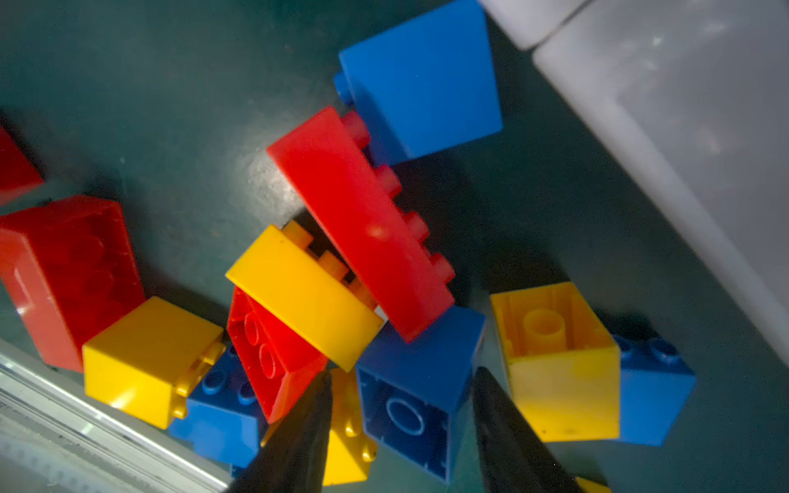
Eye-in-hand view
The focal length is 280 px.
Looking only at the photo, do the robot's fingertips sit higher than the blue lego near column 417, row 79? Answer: no
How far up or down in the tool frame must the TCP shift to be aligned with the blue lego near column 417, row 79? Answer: up: 8.8cm
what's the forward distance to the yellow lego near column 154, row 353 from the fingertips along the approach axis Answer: 2.2cm
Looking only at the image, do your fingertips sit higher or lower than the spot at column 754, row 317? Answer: lower
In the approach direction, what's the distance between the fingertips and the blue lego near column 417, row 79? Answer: 2.5cm
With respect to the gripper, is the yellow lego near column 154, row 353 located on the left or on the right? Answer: left
